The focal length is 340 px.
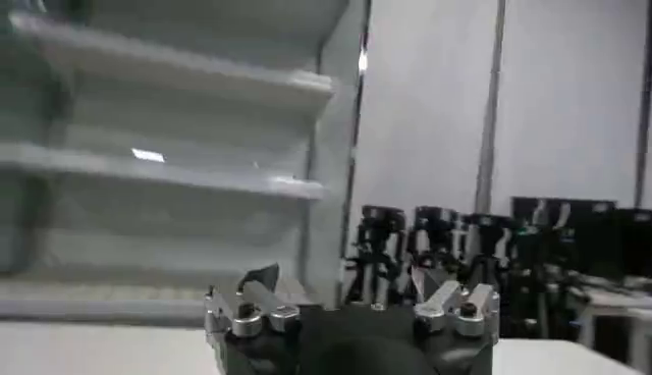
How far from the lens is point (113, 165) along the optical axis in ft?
2.986

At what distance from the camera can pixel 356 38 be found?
1.061m

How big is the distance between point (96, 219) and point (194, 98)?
1.879 ft

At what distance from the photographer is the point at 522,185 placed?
2.025 metres

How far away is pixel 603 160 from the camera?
2.161 m

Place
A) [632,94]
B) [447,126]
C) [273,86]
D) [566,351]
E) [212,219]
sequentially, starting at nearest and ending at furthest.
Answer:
[566,351] → [273,86] → [212,219] → [447,126] → [632,94]

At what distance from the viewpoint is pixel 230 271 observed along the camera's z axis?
1.305 meters

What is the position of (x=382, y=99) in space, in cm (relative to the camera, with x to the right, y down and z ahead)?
(29.4, -49.1, 178.5)

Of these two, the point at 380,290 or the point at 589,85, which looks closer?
the point at 380,290

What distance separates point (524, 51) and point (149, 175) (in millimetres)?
2202

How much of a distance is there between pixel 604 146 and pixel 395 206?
5.028 feet

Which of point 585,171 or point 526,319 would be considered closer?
point 526,319

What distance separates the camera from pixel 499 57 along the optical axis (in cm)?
201.6

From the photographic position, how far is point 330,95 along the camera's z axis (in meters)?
1.192

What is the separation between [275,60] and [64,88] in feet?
2.647

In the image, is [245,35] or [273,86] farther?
[245,35]

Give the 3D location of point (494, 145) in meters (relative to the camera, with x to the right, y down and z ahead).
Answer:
(0.991, -0.276, 1.982)

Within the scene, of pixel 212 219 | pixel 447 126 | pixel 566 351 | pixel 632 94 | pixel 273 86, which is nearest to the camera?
pixel 566 351

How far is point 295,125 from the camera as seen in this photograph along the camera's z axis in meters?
1.461

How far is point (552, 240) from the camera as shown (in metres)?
1.434

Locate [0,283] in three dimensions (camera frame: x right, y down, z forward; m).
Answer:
(-0.885, 0.249, 0.908)

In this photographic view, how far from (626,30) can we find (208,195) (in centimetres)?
283.6

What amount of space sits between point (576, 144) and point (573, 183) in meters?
0.255
